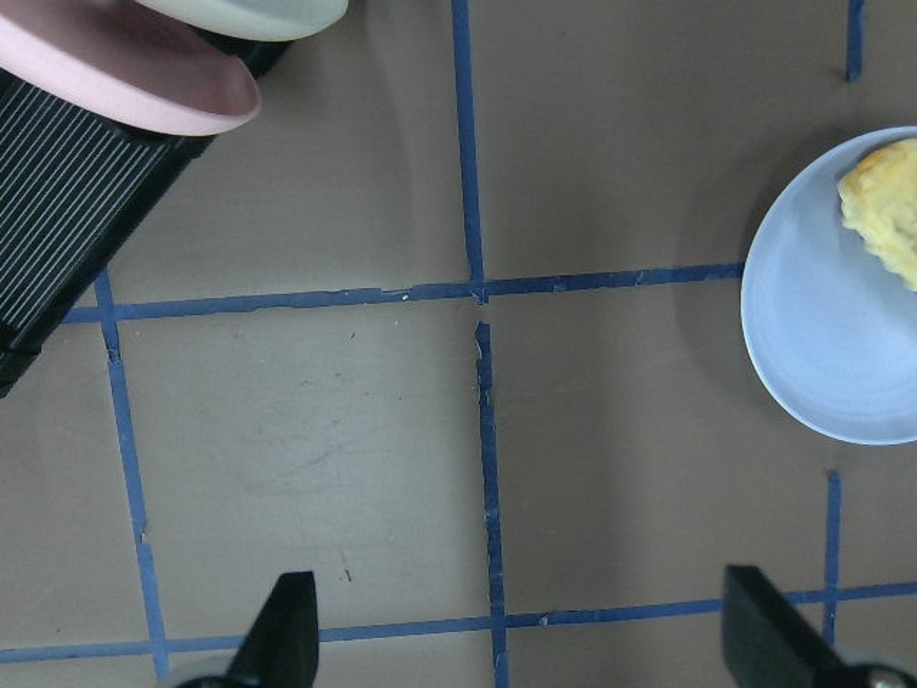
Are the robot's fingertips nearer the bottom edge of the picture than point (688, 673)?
No.
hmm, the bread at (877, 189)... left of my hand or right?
Right.
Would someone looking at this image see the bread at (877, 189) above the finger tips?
Yes.
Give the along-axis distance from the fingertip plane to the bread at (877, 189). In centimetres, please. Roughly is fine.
25 centimetres.
